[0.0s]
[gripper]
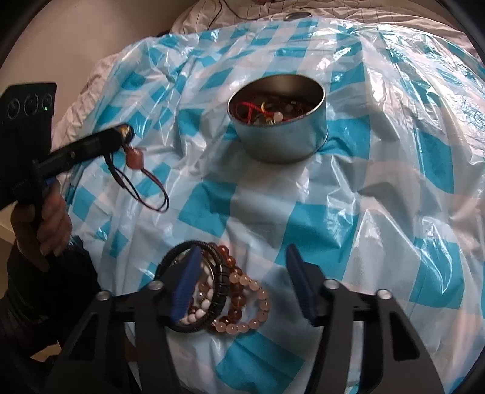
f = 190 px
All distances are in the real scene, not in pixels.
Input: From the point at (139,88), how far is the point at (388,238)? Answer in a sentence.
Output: The 3D distance between the point at (139,88) and the point at (388,238) comes to 52.9 cm.
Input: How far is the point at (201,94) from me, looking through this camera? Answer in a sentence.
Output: The point at (201,94) appears at a camera distance of 27.0 cm.
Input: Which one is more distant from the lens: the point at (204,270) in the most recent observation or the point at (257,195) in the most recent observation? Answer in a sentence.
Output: When the point at (204,270) in the most recent observation and the point at (257,195) in the most recent observation are compared by camera distance, the farther is the point at (257,195) in the most recent observation.
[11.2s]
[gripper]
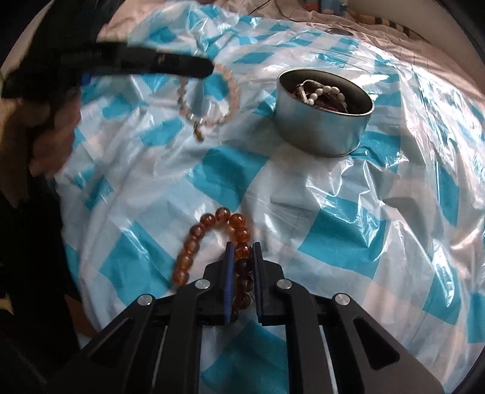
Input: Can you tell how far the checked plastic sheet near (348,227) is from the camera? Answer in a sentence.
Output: Seen from the camera, the checked plastic sheet near (348,227) lies at a depth of 11.3 cm.
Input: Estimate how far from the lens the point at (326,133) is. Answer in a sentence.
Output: The z-distance from the camera to the point at (326,133) is 13.6 cm.
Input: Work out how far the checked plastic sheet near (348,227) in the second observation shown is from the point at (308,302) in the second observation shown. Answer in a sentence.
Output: The checked plastic sheet near (348,227) in the second observation shown and the point at (308,302) in the second observation shown sit about 7.2 cm from each other.
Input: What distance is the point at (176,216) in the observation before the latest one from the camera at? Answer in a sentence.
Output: The estimated depth of the point at (176,216) in the observation before the latest one from the camera is 18.7 cm.
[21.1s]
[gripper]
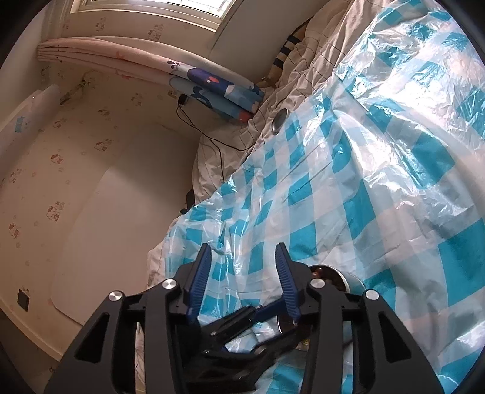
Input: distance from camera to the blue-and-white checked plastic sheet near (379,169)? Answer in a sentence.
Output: The blue-and-white checked plastic sheet near (379,169) is at a depth of 17.3 cm.
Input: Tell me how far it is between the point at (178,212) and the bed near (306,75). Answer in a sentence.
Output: From the point at (178,212) to the bed near (306,75) it is 87.9 cm.
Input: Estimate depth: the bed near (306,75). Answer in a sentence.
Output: The bed near (306,75) has a depth from the camera of 49.8 cm.
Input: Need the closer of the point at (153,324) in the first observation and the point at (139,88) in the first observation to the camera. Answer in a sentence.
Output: Checking the point at (153,324) in the first observation against the point at (139,88) in the first observation, the one with less depth is the point at (153,324) in the first observation.
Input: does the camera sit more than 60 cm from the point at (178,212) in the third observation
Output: Yes
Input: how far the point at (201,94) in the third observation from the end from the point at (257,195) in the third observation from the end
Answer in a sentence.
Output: Measured in 3D, the distance from the point at (201,94) in the third observation from the end to the point at (257,195) in the third observation from the end is 22.2 cm.
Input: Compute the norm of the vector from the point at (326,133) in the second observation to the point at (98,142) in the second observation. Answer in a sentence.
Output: The direct distance between the point at (326,133) in the second observation and the point at (98,142) in the second observation works out to 30.9 cm.
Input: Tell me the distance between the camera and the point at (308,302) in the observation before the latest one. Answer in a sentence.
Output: The camera is separated from the point at (308,302) in the observation before the latest one by 6.4 cm.
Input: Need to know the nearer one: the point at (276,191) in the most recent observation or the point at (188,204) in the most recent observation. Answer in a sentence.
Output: Measured from the camera, the closer of the point at (276,191) in the most recent observation and the point at (188,204) in the most recent observation is the point at (276,191) in the most recent observation.
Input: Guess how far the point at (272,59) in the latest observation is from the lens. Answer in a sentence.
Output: The distance from the camera to the point at (272,59) in the latest observation comes out to 71.3 cm.
